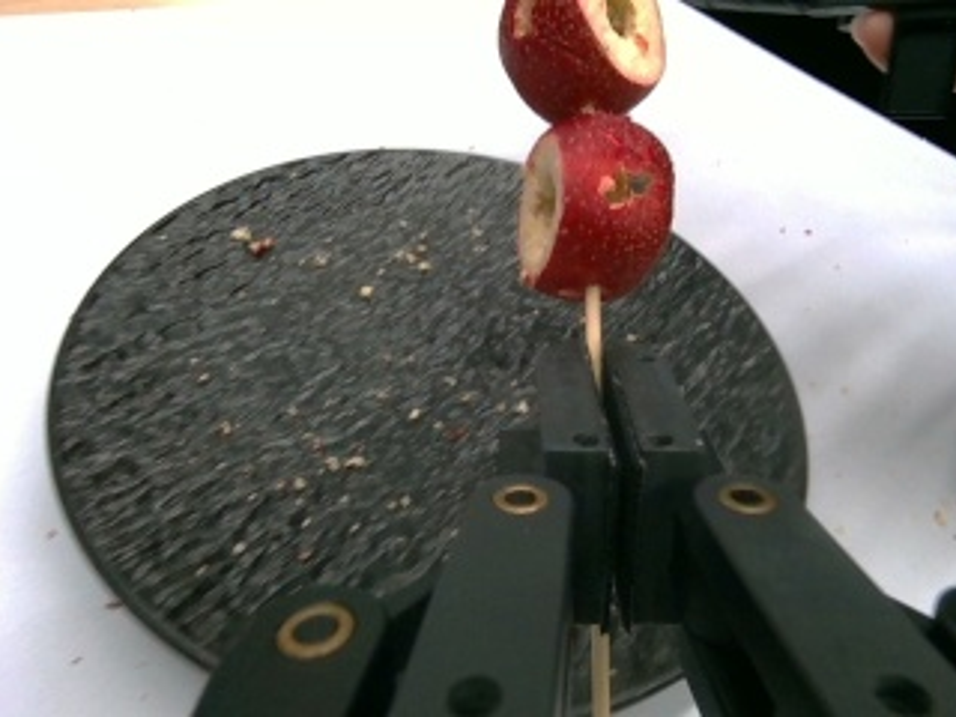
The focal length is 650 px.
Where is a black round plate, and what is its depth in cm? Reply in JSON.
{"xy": [294, 380], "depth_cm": 18.5}
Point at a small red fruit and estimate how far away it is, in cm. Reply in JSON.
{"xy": [596, 201], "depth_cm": 9.0}
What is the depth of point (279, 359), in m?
0.188
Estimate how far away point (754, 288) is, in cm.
27.9
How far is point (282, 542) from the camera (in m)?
0.149
